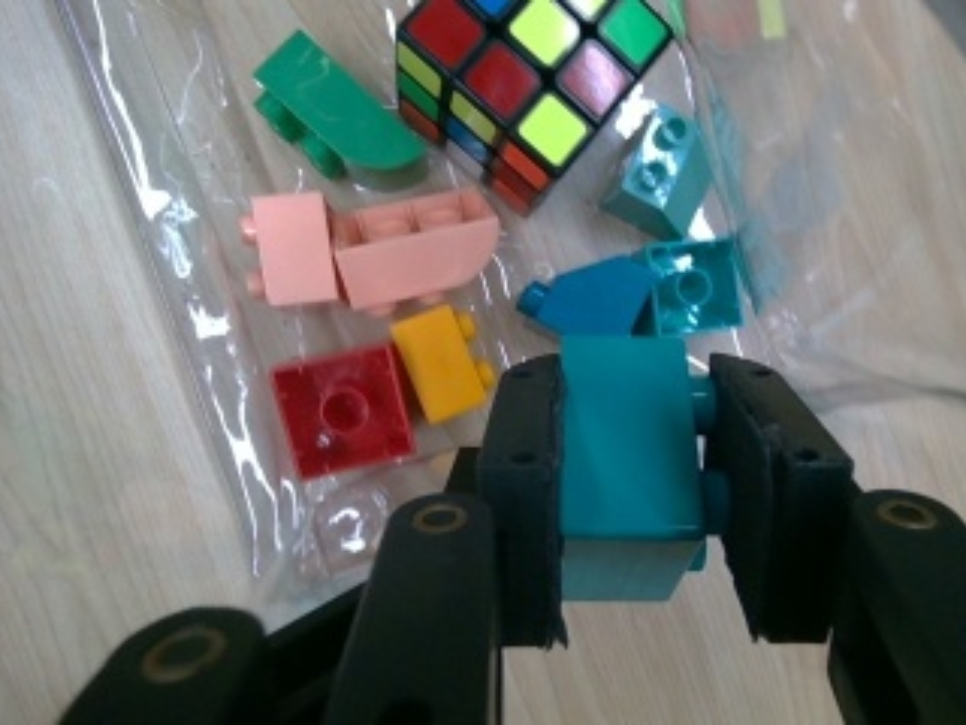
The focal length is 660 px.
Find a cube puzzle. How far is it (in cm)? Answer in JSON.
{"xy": [532, 83], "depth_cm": 17.3}
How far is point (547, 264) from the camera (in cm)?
23.3
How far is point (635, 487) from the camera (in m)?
0.092
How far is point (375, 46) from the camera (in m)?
0.218
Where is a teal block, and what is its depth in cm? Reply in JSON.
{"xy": [629, 445], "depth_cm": 9.6}
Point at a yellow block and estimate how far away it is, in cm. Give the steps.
Pixel: (445, 360)
Opposite edges: (426, 312), (466, 412)
Apparent size = √((466 - 426)² + (412 - 312)²) = 108 px
Actual size ≈ 3.2 cm
Depth = focal length · actual size / apparent size = 660 · 3.2 / 108 = 19.6 cm
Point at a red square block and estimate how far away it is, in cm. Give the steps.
Pixel: (342, 409)
Opposite edges: (285, 426), (408, 395)
Apparent size = √((408 - 285)² + (426 - 395)²) = 127 px
Actual size ≈ 3.6 cm
Depth = focal length · actual size / apparent size = 660 · 3.6 / 127 = 18.7 cm
